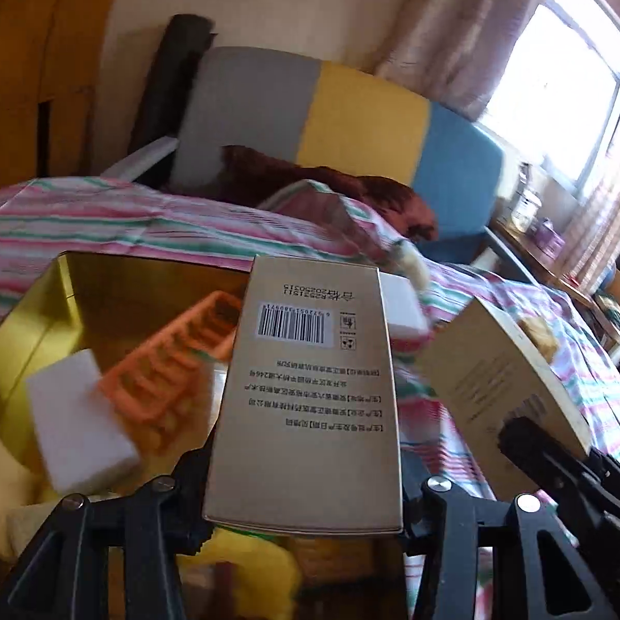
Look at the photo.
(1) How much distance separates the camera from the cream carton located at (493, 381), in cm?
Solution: 12.5 cm.
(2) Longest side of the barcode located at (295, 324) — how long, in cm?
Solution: 2.3 cm.
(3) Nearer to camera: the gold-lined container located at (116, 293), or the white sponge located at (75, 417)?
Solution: The white sponge.
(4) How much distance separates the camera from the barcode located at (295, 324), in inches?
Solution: 3.9 in.
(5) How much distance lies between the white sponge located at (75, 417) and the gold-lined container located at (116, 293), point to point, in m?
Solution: 0.141 m.
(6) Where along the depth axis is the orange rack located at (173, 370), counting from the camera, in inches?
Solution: 8.6 in.
